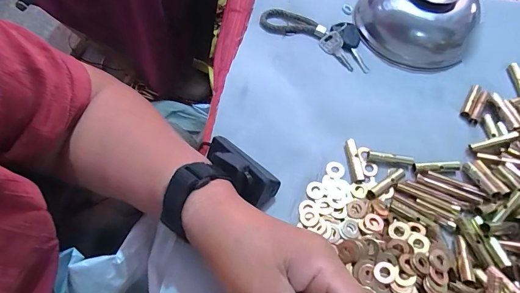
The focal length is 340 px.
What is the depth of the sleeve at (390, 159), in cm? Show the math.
Edges: (366, 156), (414, 163)
Physical size ≈ 4.7 cm
Apparent size = √((414 - 366)² + (163 - 156)²) = 49 px
Distance = focal length × physical size / apparent size = 340 × 4.7 / 49 = 32.6 cm
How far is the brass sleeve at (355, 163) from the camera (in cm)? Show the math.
Edges: (348, 138), (359, 183)
Physical size ≈ 4.4 cm
Apparent size = √((359 - 348)² + (183 - 138)²) = 46 px
Distance = focal length × physical size / apparent size = 340 × 4.4 / 46 = 32.5 cm
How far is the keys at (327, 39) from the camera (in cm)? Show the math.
Edges: (259, 18), (369, 70)
Physical size ≈ 14.2 cm
Apparent size = √((369 - 259)² + (70 - 18)²) = 122 px
Distance = focal length × physical size / apparent size = 340 × 14.2 / 122 = 39.6 cm
